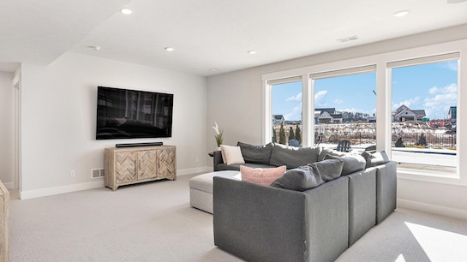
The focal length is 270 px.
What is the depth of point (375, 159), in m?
3.549
